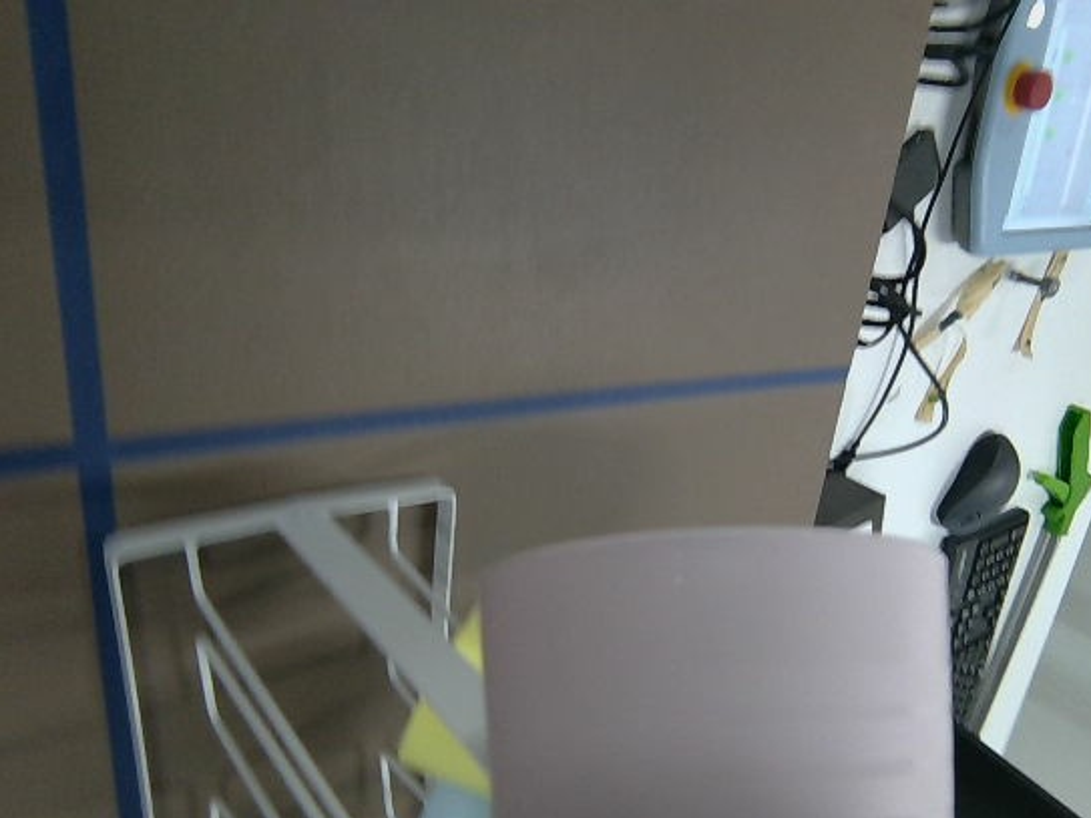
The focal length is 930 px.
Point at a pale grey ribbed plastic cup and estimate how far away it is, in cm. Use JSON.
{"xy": [722, 702], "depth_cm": 10.0}
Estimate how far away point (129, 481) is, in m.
0.32
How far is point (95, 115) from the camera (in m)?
0.28
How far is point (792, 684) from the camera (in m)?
0.10
